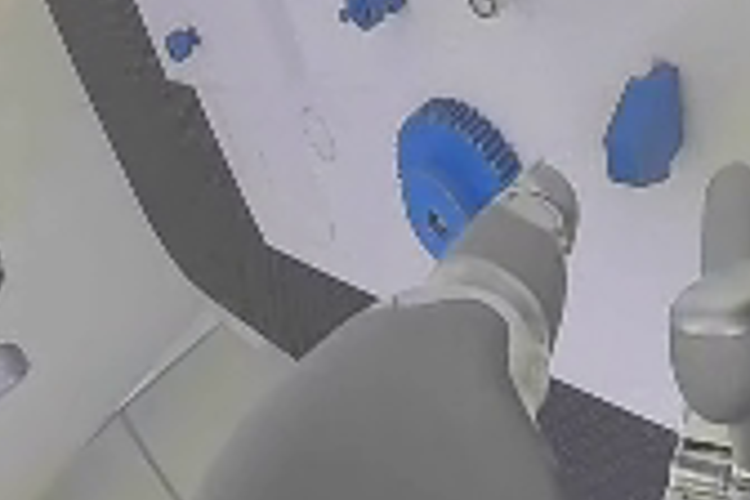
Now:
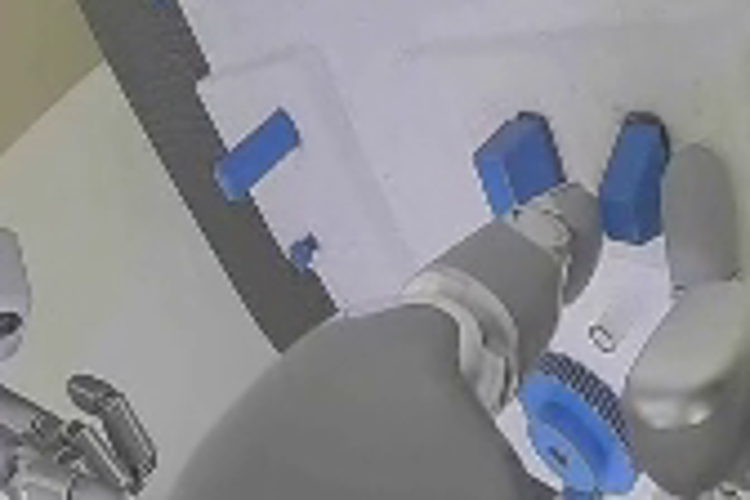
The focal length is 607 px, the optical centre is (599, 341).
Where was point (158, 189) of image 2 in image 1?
[67, 109]
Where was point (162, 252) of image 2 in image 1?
[68, 176]
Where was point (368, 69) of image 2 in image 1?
out of view
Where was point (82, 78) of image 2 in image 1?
out of view
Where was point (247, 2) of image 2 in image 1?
out of view
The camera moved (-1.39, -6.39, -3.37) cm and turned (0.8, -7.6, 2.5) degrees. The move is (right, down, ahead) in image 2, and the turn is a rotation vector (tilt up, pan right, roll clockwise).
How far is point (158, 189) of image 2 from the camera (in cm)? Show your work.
In image 1: (67, 109)
Lens distortion: too large to triangulate
Depth by eye ≈ 121.8 cm
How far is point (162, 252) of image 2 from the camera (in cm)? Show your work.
In image 1: (68, 176)
Lens distortion: too large to triangulate
Depth by eye ≈ 125.7 cm
